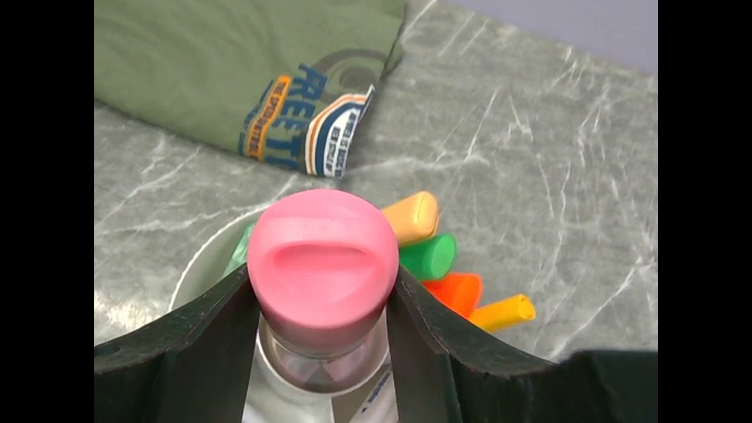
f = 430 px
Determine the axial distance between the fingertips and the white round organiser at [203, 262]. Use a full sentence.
Looking down the gripper's axis, the fingertips are behind the white round organiser at [203, 262] by 0.048 meters.
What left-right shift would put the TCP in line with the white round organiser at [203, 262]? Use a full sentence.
The arm's lateral step to align the jaws with the white round organiser at [203, 262] is 0.066 meters left.
